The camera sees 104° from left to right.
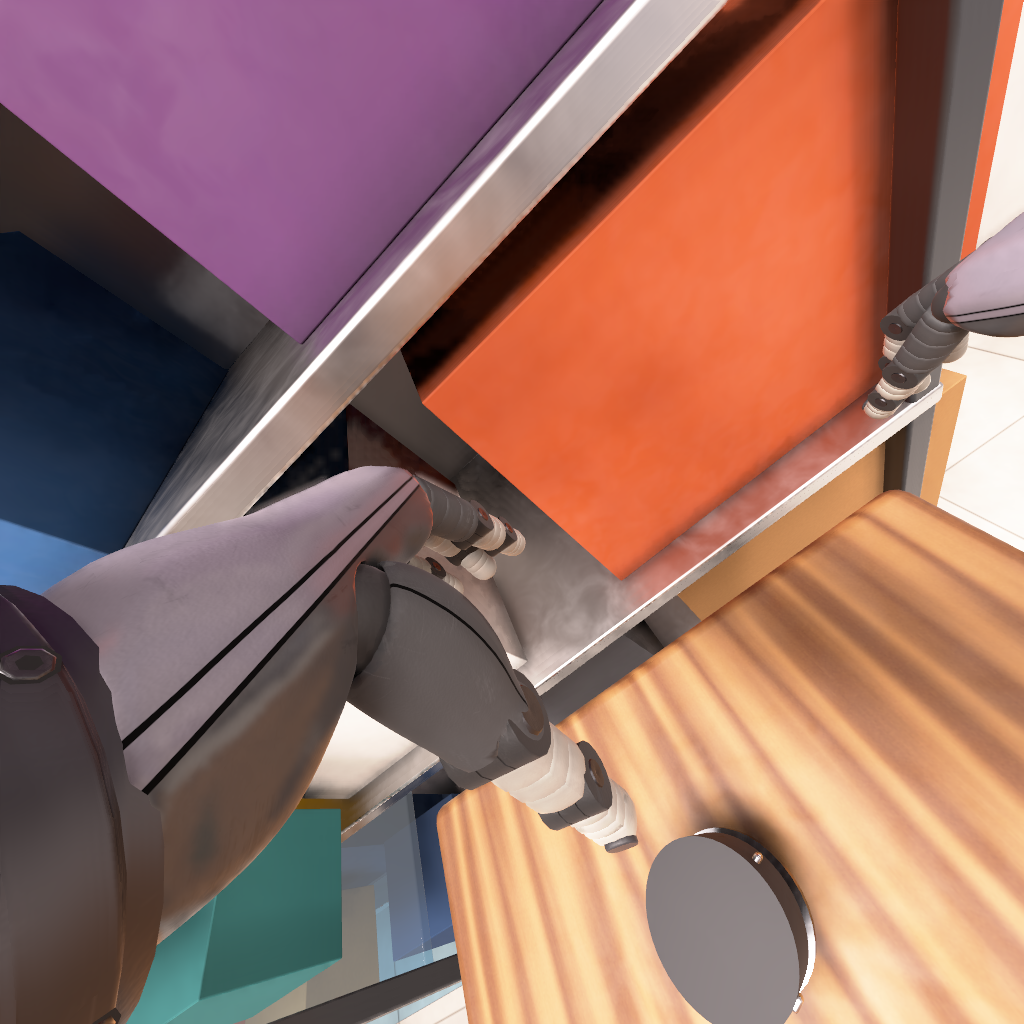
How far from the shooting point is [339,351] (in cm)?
22.1

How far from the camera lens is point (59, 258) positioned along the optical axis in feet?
1.64

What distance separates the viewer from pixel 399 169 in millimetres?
236

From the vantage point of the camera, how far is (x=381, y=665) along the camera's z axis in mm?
71

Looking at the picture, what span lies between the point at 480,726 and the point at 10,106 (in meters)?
0.33

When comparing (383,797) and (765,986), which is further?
(383,797)

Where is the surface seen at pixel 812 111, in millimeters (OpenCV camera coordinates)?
(208, -278, 274)

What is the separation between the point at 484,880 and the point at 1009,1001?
332 millimetres

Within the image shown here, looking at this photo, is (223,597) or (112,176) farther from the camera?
(112,176)

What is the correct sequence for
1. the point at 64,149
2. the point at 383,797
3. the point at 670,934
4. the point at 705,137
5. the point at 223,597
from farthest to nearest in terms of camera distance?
the point at 383,797, the point at 705,137, the point at 670,934, the point at 64,149, the point at 223,597

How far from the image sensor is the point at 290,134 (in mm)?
214

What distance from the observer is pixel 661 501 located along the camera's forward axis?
47.6 cm

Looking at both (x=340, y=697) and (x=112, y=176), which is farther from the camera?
(x=112, y=176)

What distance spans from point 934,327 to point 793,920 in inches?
11.72

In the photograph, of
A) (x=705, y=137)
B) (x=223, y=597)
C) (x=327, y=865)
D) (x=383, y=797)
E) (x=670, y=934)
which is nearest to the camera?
(x=223, y=597)

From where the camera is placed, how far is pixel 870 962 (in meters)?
0.22

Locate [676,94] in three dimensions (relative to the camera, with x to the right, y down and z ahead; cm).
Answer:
(12.5, -31.8, 30.1)

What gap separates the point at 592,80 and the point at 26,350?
0.53 m

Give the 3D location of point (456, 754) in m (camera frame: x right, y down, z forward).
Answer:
(-0.012, 0.051, 0.083)

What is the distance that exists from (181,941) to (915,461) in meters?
1.05

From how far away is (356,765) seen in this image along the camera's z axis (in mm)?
597

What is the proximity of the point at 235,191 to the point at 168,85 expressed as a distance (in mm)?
42

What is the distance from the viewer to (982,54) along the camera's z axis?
9.56 inches
